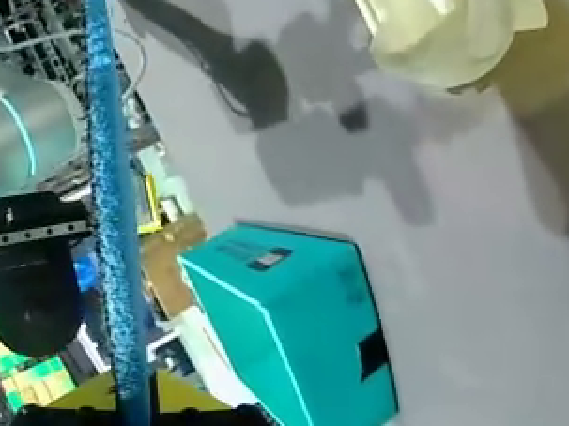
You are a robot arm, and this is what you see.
1. The surface at (479,64) — depth?
(A) 0.317 m
(B) 0.170 m
(C) 0.589 m
(B) 0.170 m
2. The surface at (55,51) — depth?
(A) 2.012 m
(B) 0.930 m
(C) 1.368 m
(D) 2.961 m
(A) 2.012 m
3. The surface at (158,29) — depth?
(A) 1.245 m
(B) 0.327 m
(C) 0.638 m
(C) 0.638 m
